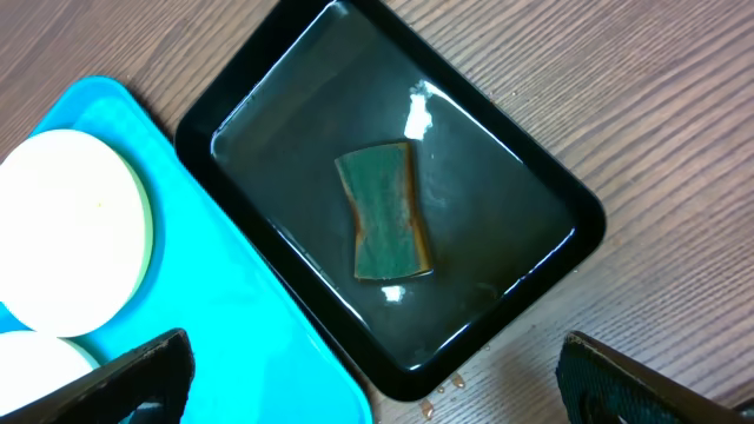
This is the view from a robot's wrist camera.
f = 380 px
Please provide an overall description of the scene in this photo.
A black tray holding liquid and a green and brownish-yellow sponge rests on a brown, wood-grained surface. To its left is a bright blue tray with two white, round, plate-like items on it. Dark gripper fingers are visible at the lower left and lower right edges, and a few droplets lie near the black tray.
would 440 mm of forward travel leave the gripper short of the blue tray at pixel (235, 318)
Return a boolean.
False
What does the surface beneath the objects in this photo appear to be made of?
The surface appears to be made of wood or a material with a wood-grain finish.
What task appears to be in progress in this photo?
The task appears to be washing dishes with a sponge.
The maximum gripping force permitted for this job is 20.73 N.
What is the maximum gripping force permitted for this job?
20.73 N
